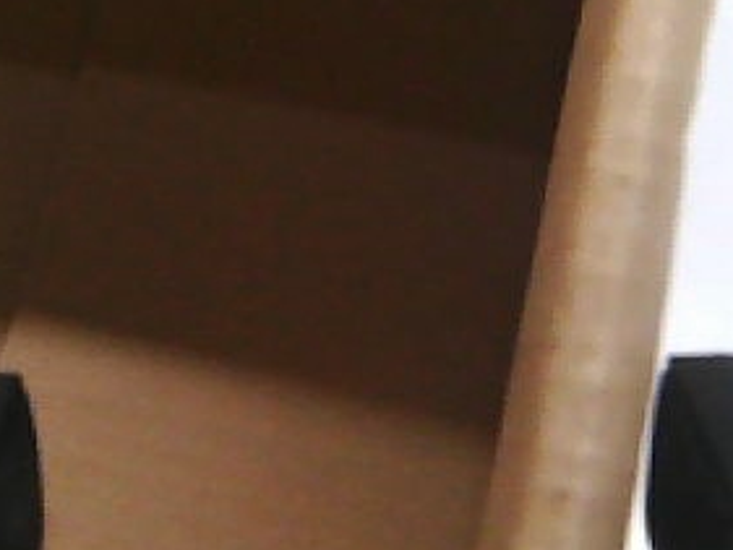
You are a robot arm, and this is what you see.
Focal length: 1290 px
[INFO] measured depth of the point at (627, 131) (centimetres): 10.0
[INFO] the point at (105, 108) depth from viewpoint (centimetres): 35.6
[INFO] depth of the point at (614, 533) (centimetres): 9.9
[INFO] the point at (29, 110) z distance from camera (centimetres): 35.9
